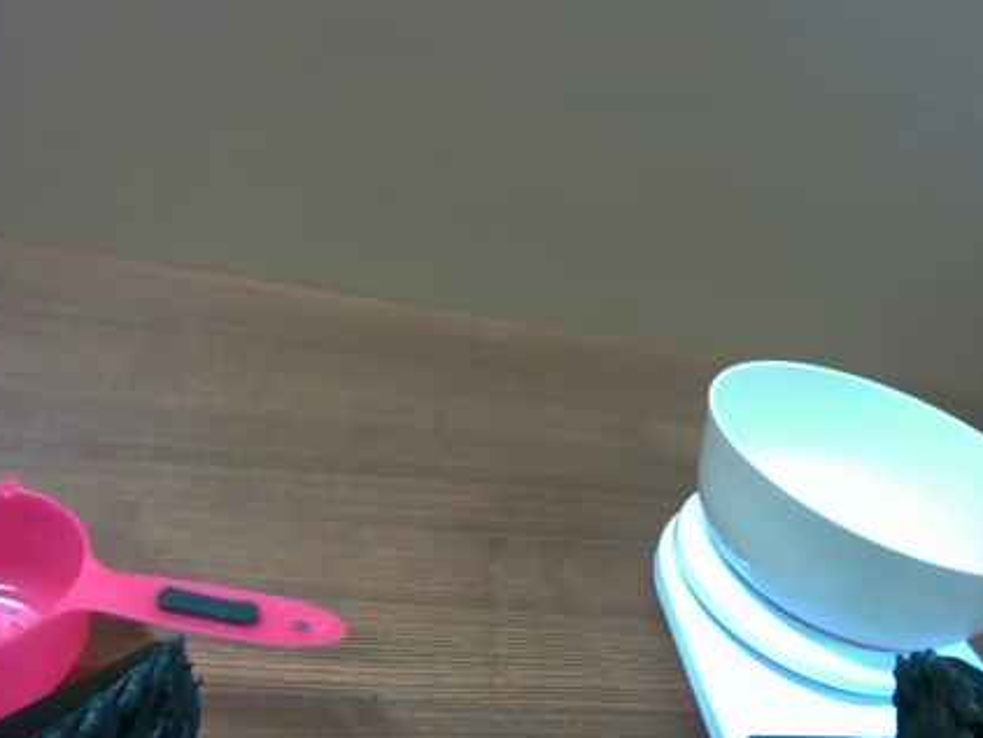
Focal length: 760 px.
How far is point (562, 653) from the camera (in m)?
0.33
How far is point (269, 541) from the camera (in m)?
0.35
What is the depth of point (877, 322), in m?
0.69
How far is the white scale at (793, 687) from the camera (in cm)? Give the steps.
Actual size ≈ 7.2 cm
Edges: (700, 704), (857, 646)
Size in pixels = √((857 − 700)² + (704 − 646)²) = 167 px
Depth = focal length × actual size ÷ size in pixels = 760 × 7.2 ÷ 167 = 32.8 cm
